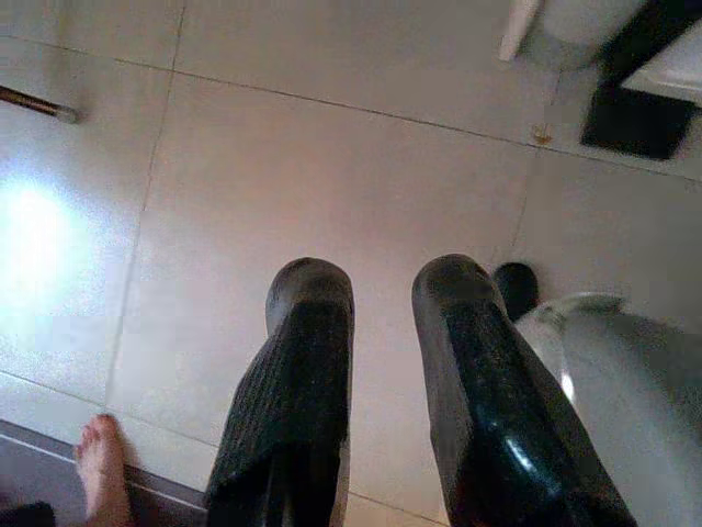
depth to pixel column 34, row 154 ... 794 millimeters
pixel column 680, row 64 camera depth ... 504 millimeters
depth at pixel column 191, row 434 ... 778 millimeters
pixel column 629, row 177 depth (from camera) ... 595 millimeters
